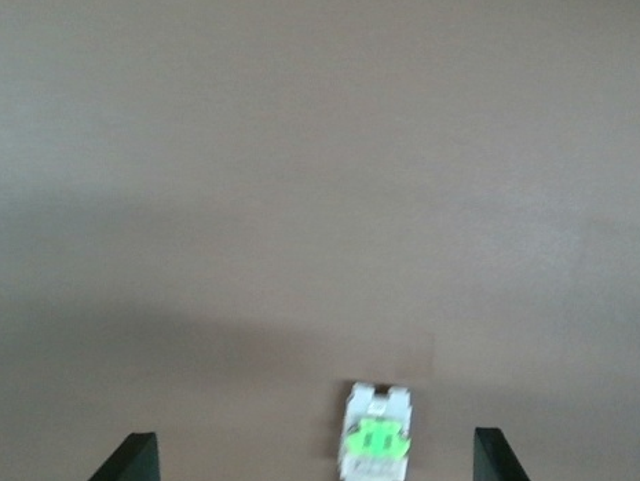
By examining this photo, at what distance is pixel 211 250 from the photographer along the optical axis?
320 mm

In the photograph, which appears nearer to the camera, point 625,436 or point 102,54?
point 102,54

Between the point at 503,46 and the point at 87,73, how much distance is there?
24.8 cm

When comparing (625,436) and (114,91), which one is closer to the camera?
(114,91)

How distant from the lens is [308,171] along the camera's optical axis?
32.1 centimetres

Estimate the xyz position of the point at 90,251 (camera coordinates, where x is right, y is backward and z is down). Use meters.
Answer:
(-0.133, -0.318, 0.006)

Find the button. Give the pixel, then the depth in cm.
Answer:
(375, 455), 30.5 cm

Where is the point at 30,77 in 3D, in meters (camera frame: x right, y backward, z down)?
(-0.164, -0.313, -0.093)

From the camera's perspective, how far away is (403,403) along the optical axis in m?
0.314

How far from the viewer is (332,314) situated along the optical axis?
325 millimetres

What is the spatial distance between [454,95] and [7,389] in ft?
1.038

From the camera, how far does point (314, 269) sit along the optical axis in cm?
32.3

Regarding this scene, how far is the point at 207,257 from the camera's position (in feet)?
1.051

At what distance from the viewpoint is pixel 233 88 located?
317mm

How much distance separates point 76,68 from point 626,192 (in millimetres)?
344

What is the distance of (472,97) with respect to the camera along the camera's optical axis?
323 millimetres

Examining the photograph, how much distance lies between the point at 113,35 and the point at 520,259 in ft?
0.912
